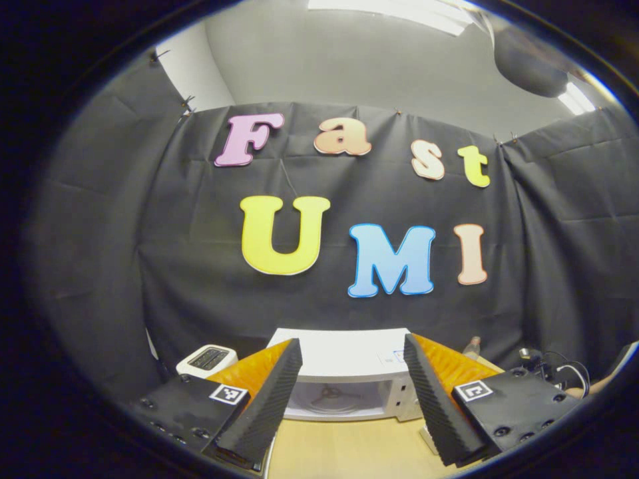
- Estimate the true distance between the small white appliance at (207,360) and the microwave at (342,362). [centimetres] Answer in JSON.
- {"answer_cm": 42.3}
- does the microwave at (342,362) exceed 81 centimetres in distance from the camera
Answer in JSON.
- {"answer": false}
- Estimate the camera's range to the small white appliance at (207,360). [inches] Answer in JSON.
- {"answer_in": 19.2}
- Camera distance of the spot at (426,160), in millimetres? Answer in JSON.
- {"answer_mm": 875}
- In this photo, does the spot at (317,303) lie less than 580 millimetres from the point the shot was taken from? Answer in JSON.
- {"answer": false}
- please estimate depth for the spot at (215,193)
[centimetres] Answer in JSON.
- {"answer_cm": 80.7}
